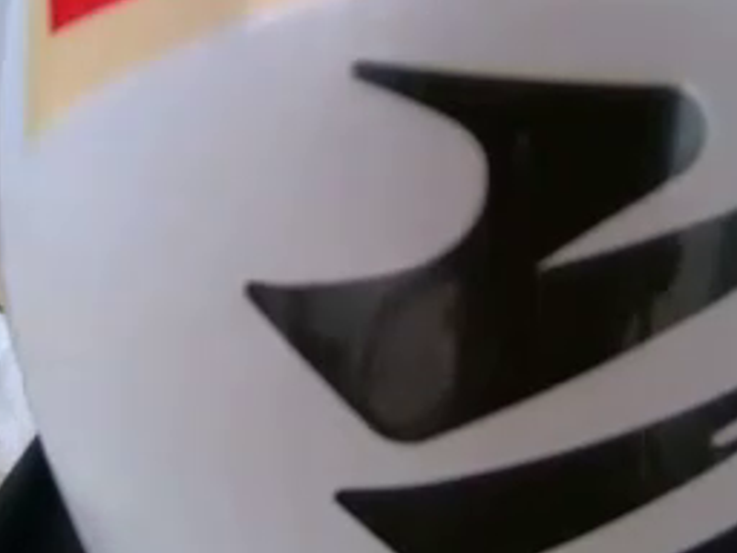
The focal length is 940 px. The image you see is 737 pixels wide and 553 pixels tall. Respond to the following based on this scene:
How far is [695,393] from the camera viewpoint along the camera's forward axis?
55 mm

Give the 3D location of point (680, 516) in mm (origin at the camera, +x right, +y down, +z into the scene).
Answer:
(19, 15, 58)

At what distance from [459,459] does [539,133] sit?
19 millimetres

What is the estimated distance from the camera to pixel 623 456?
2.20 inches

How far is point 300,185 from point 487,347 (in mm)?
14

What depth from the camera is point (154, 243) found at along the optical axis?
2.14 inches

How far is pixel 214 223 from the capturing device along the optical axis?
53 millimetres

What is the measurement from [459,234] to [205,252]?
0.046 ft

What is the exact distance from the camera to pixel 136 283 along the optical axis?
0.056 metres

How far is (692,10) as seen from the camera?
0.157ft

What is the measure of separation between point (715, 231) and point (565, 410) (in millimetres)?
13

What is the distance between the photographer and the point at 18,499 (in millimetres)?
89

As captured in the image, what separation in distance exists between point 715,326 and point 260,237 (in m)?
0.026

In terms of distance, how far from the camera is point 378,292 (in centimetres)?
5.2

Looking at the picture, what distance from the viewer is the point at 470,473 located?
56 millimetres

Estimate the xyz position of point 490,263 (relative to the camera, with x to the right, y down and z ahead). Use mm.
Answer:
(6, -1, 51)

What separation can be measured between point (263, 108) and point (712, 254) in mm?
25

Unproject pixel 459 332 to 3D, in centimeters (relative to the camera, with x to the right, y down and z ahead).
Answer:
(0.5, 0.3, 5.3)
